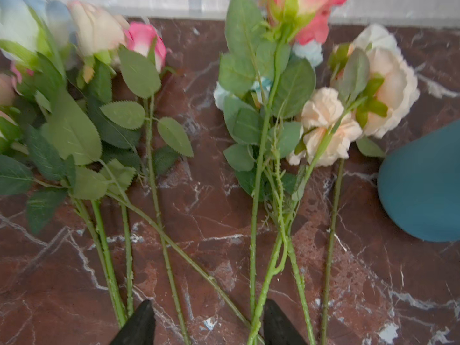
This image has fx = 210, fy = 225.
If a cursor that belongs on the teal cylinder vase at x=446, y=180 sat on the long thin stem at x=342, y=161 instead, which way would it be off, left or right?

left

A tray lid slides in from the camera's right side. Which is hidden last: the teal cylinder vase at x=446, y=180 or the long thin stem at x=342, y=161?

the long thin stem

